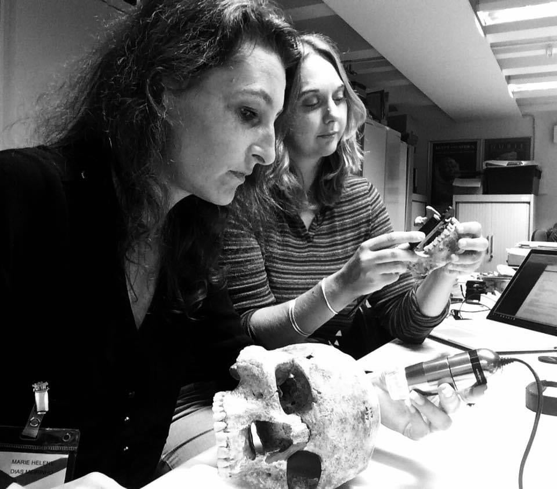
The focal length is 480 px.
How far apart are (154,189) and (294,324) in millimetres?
472

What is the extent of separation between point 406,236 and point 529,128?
570 centimetres

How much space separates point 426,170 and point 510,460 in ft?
19.9

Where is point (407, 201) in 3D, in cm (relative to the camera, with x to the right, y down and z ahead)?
(147, -49, 555)

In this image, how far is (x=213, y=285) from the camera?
3.36 ft

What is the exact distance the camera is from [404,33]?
3346mm

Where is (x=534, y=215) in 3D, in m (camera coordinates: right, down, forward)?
(3.02, -0.34, 5.71)

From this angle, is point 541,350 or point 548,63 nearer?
point 541,350

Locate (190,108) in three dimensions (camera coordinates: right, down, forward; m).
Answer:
(-0.14, -0.22, 0.79)

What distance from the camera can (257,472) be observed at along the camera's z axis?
1.84ft

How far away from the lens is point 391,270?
107cm

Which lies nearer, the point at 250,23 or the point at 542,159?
the point at 250,23

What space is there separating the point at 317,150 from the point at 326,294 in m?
0.50

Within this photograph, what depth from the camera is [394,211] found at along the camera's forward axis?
5207mm

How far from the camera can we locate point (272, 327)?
45.4 inches

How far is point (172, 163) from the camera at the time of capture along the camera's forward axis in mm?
833

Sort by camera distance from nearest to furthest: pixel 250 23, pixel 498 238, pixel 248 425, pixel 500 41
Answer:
pixel 248 425 → pixel 250 23 → pixel 500 41 → pixel 498 238

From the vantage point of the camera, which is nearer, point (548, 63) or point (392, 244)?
point (392, 244)

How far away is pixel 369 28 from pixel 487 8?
0.73 meters

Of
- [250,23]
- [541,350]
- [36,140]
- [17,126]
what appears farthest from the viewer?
[17,126]

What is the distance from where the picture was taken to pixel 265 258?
1.34 meters

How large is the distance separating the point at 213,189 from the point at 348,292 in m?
0.44

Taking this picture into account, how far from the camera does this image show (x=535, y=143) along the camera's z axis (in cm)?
582
